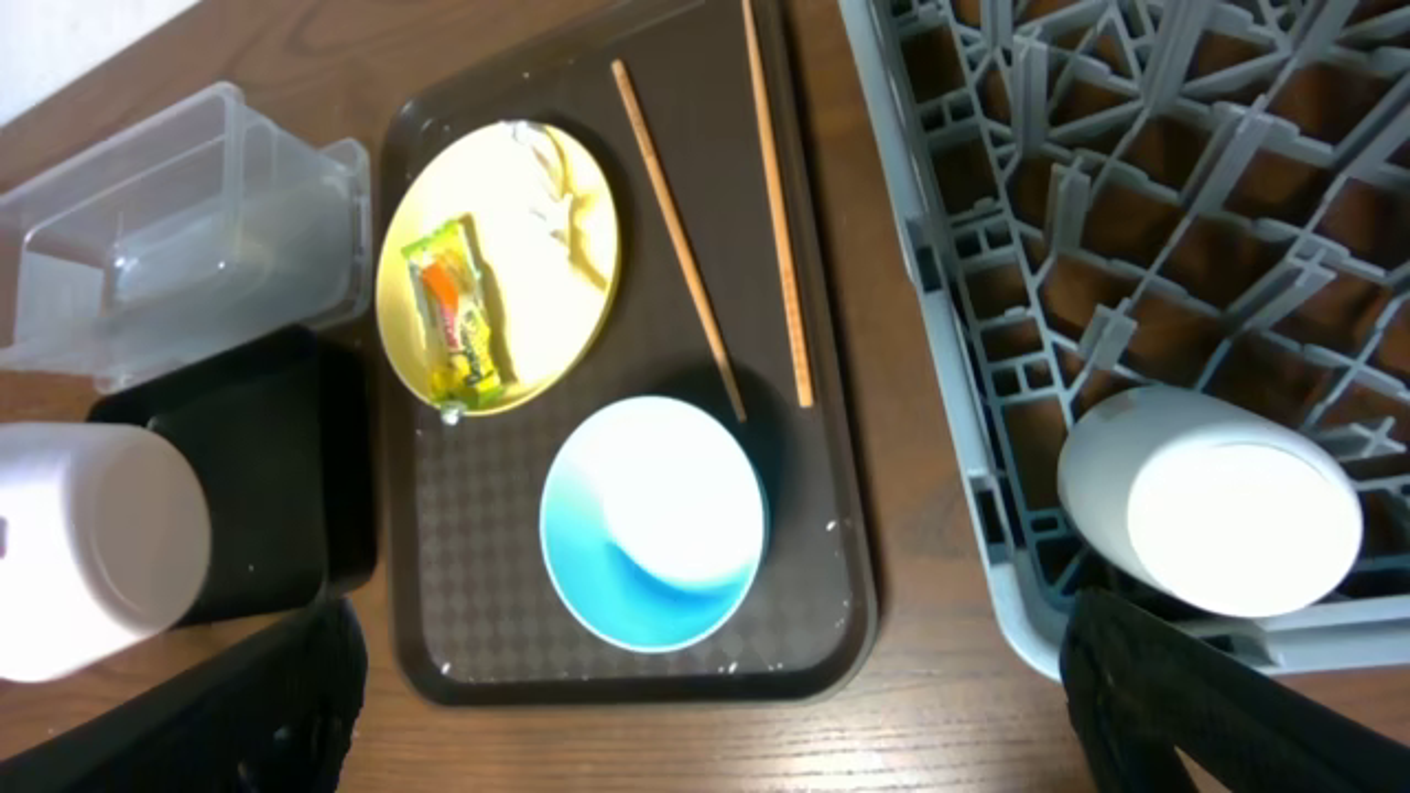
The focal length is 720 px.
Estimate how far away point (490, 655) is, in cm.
41.9
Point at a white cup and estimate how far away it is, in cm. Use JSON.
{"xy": [1212, 503], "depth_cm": 20.2}
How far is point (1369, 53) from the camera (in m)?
0.275
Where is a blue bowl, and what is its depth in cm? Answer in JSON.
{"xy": [653, 514], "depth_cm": 38.2}
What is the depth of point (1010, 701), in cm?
30.7
